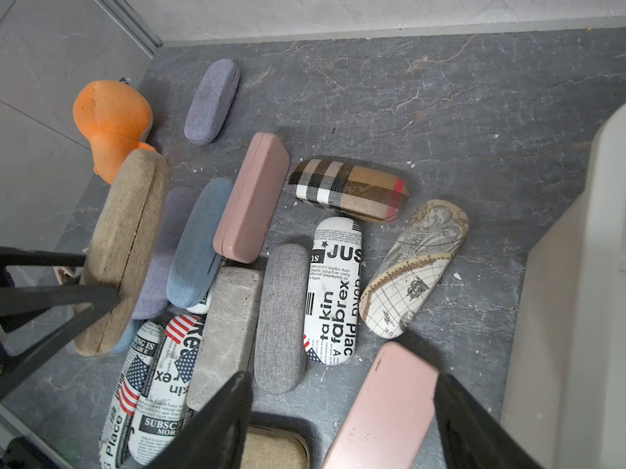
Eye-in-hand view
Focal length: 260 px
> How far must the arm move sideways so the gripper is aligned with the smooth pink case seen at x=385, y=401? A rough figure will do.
4 centimeters to the right
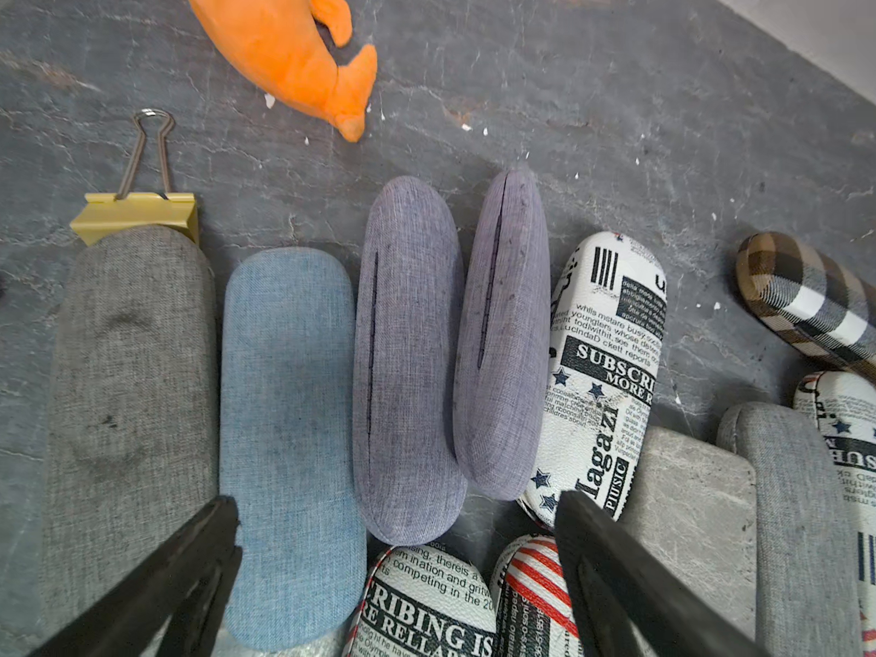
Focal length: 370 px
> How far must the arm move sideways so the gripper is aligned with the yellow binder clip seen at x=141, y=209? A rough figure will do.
13 centimeters to the left
